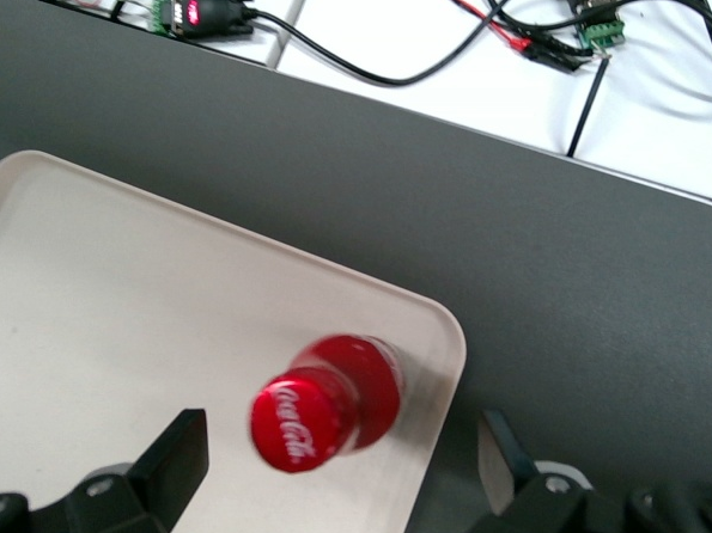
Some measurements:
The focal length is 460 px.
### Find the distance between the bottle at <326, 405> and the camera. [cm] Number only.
13.1

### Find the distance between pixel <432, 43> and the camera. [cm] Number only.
35.3

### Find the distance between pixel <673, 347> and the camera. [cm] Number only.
29.3

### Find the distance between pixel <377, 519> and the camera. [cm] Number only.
29.4

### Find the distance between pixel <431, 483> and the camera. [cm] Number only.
29.5

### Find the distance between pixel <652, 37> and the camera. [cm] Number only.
33.2

